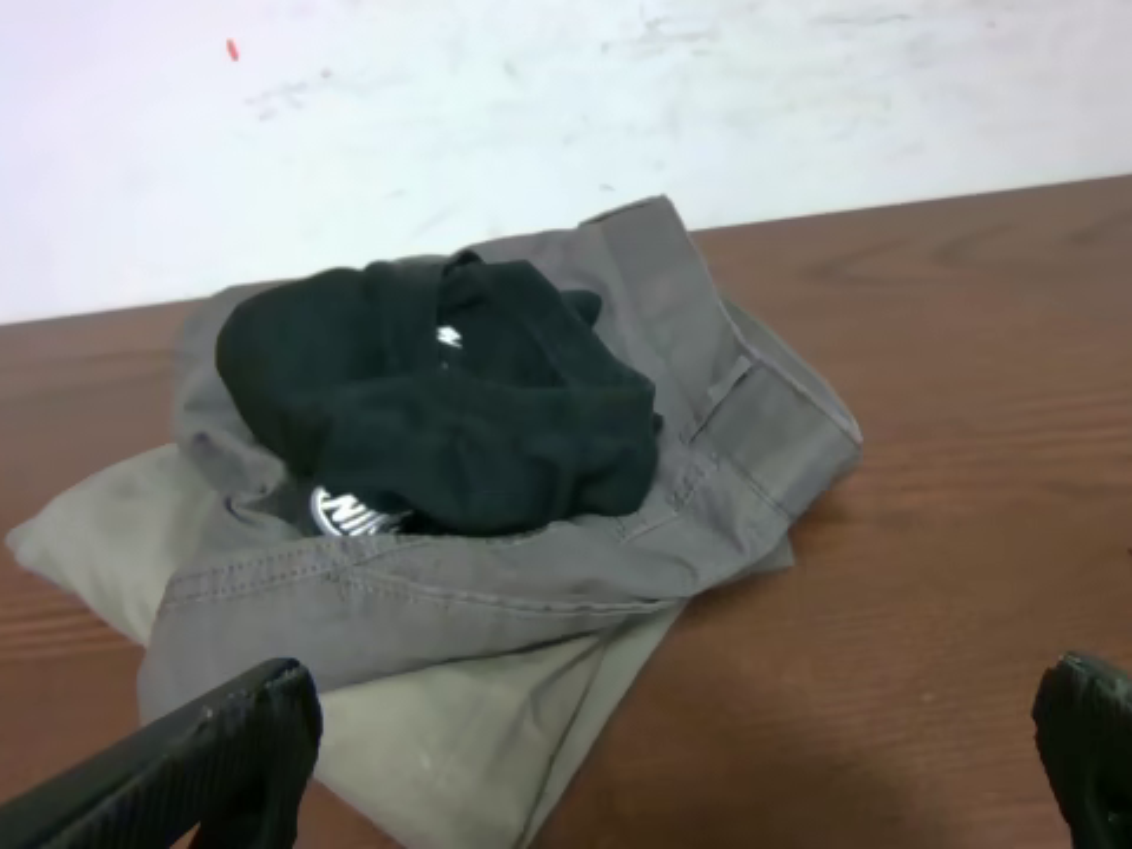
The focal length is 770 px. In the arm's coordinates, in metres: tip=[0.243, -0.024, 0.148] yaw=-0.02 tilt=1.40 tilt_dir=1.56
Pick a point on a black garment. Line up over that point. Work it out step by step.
Black garment: at (489, 435)
Where the gripper would land: below the image
Gap right in the image ≈ -0.068 m
Gap up in the image ≈ 0.152 m
Image right, in the arm's axes = (cos(yaw), sin(yaw)) = (cos(-0.02), sin(-0.02)) = (1.000, -0.020)
Image up, in the arm's axes = (-sin(yaw), cos(yaw)) = (0.020, 1.000)
Move = gap right × image right + gap up × image up = -0.068 × (1.000, -0.020) + 0.152 × (0.020, 1.000) = (-0.065, 0.153) m
Goal = tip + move = (0.243, -0.024) + (-0.065, 0.153) = (0.178, 0.129) m
Length of the move = √((-0.065)² + 0.153²) = 0.166 m
Lined up already (within 0.02 m)? 0.166 ≥ 0.02, so no
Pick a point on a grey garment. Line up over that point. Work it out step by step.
Grey garment: at (369, 604)
Where the gripper would land: below the image
Gap right in the image ≈ -0.104 m
Gap up in the image ≈ 0.106 m
Image right, in the arm's axes = (cos(yaw), sin(yaw)) = (cos(-0.02), sin(-0.02)) = (1.000, -0.020)
Image up, in the arm's axes = (-sin(yaw), cos(yaw)) = (0.020, 1.000)
Move = gap right × image right + gap up × image up = -0.104 × (1.000, -0.020) + 0.106 × (0.020, 1.000) = (-0.102, 0.108) m
Goal = tip + move = (0.243, -0.024) + (-0.102, 0.108) = (0.141, 0.084) m
Length of the move = √((-0.102)² + 0.108²) = 0.149 m
Lined up already (within 0.02 m)? 0.149 ≥ 0.02, so no
